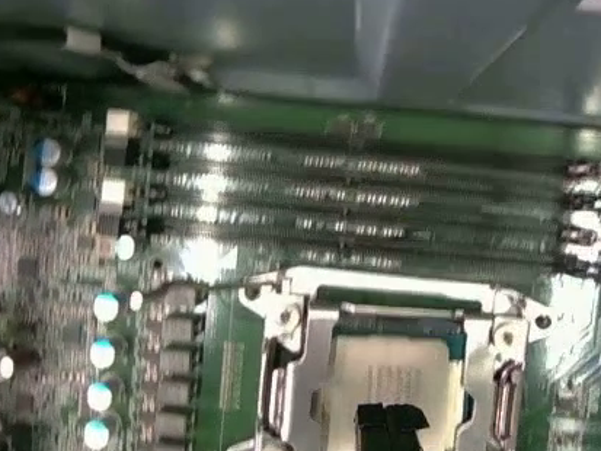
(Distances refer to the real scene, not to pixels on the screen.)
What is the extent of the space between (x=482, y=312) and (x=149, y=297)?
0.352ft

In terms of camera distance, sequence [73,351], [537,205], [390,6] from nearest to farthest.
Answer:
1. [390,6]
2. [537,205]
3. [73,351]

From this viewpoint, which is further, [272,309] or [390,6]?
[272,309]

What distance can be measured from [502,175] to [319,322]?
7.4 cm

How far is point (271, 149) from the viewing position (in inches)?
7.28

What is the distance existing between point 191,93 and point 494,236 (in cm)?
10.7

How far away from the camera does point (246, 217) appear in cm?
18.8

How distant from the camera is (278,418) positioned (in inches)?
7.37

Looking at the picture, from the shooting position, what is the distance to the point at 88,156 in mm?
193

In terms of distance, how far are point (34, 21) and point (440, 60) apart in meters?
0.09

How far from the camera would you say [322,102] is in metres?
0.18

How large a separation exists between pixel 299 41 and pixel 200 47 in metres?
0.03

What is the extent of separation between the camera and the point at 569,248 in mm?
175

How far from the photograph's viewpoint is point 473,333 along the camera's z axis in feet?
0.58

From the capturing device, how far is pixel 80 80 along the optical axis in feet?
0.62

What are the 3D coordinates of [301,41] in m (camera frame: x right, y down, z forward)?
(0.000, -0.041, 0.129)

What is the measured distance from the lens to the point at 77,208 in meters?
0.19

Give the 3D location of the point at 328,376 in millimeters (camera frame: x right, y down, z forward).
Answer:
(9, 47, 182)

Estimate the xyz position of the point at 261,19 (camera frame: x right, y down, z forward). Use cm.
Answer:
(-0.8, -4.1, 11.5)

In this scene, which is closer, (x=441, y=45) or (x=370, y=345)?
(x=441, y=45)

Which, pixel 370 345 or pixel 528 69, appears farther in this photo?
pixel 370 345

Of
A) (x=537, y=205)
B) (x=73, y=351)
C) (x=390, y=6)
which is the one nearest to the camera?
(x=390, y=6)
